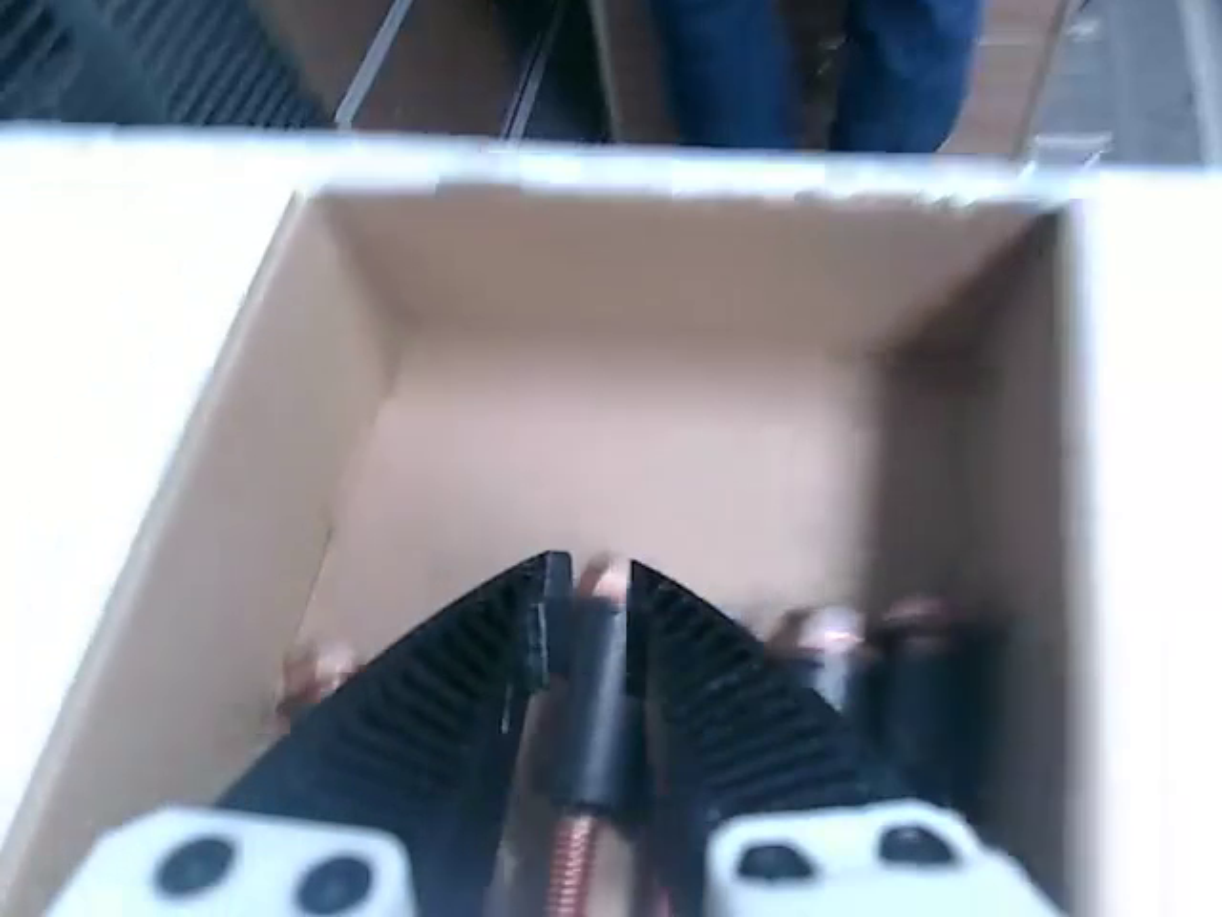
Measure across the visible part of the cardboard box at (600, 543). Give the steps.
Actual size ≈ 15.1 cm
Opposite edges: (133, 550), (1063, 538)
Apparent size = √((1063 − 133)² + (550 − 538)²) = 930 px
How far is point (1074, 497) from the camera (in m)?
0.122
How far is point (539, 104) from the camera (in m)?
1.278
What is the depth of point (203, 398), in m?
0.161
